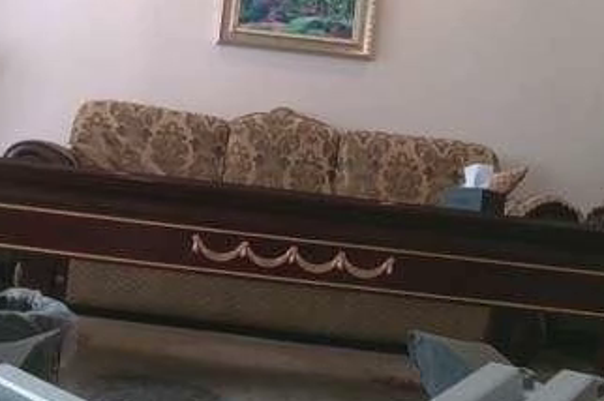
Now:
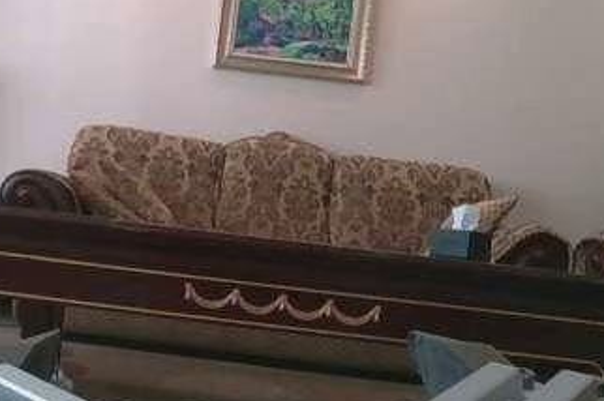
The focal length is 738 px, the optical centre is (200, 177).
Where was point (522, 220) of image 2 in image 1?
[532, 191]
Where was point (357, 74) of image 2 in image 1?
[362, 49]
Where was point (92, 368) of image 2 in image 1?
[96, 336]
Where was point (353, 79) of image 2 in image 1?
[359, 55]
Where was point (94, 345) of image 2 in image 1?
[97, 318]
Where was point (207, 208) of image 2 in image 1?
hidden
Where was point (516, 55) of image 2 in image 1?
[524, 30]
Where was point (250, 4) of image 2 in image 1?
out of view
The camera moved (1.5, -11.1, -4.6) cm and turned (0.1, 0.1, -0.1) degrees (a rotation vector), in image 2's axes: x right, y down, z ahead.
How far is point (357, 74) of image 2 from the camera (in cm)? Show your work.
Match in image 1: (362, 49)
Lens distortion: small
Without the rotation = (362, 49) rotated by (-0.1, -0.1, 0.1) degrees = (361, 51)
Disparity in y = 51 - 74 = -23 px
Pixels from centre = 51 - 177 = -126 px
Depth = (focal length * move down - pixels from centre * move ahead) / disparity = (738 * (-11.1) - (-126) * (-4.6)) / (-23) = (-8191.8 - 579.6) / (-23) = -8771.4 / (-23) = 381.4 cm
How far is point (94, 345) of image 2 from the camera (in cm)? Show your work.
Match in image 1: (97, 318)
Lens distortion: small
Without the rotation = (97, 318) rotated by (-0.1, -0.1, 0.1) degrees = (95, 319)
Disparity in y = 319 - 345 = -26 px
Pixels from centre = 319 - 177 = 142 px
Depth = (focal length * move down - pixels from centre * move ahead) / disparity = (738 * (-11.1) - 142 * (-4.6)) / (-26) = (-8191.8 - (-653.2)) / (-26) = -7538.6 / (-26) = 289.9 cm
